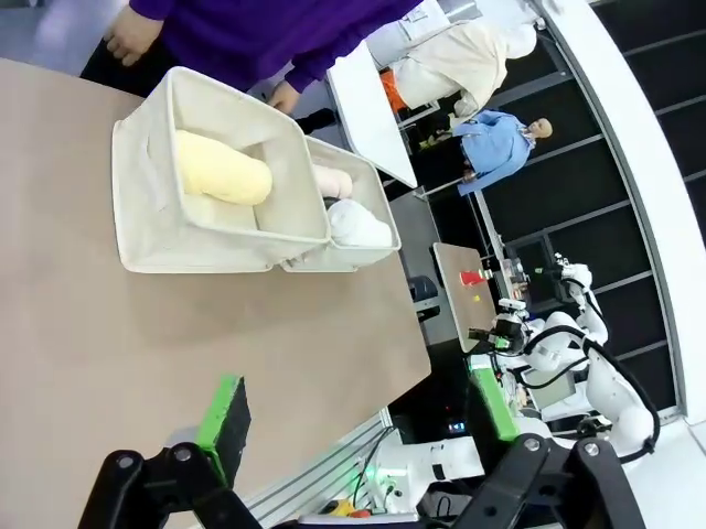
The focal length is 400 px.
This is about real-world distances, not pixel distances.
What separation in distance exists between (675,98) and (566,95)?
1.353m

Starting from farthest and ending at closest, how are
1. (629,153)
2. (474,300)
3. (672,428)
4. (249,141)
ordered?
(629,153) → (672,428) → (474,300) → (249,141)

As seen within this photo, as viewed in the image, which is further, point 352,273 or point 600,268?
point 600,268

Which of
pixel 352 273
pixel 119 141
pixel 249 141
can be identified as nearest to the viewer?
pixel 119 141

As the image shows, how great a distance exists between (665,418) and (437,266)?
350.1 centimetres

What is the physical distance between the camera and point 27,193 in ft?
1.076

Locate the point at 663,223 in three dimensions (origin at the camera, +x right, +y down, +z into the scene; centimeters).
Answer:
(318.6, -48.7, 319.7)

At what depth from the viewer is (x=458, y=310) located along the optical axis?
2034mm

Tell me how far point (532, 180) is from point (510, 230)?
64.7 cm

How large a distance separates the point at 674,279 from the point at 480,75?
3019 mm

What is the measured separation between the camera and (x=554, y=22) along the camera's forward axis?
3690 millimetres

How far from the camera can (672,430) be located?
282.3cm

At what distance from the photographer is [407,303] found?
1.142 meters

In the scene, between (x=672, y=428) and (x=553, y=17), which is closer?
(x=672, y=428)

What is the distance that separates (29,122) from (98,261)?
0.197m

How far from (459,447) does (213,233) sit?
2.687 ft

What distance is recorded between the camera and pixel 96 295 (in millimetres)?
382

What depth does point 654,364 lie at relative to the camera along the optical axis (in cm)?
337.9

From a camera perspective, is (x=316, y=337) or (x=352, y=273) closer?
(x=316, y=337)

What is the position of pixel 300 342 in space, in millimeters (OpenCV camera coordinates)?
(-89, 123, 677)

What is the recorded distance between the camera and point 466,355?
1.983 m

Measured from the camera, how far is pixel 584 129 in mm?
3786

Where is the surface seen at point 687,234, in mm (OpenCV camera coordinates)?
(3408, -371, 3026)
